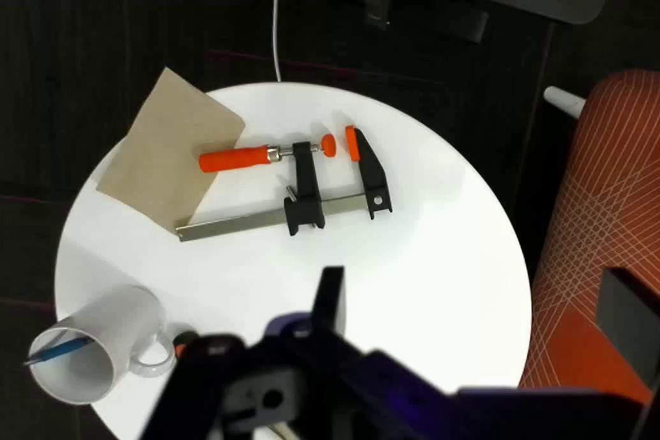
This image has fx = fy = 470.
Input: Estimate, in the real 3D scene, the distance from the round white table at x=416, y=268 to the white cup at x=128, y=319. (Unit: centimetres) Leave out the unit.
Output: 33.6
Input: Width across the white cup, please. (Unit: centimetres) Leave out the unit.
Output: 8.5
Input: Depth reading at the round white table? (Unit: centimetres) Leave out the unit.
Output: 57.6
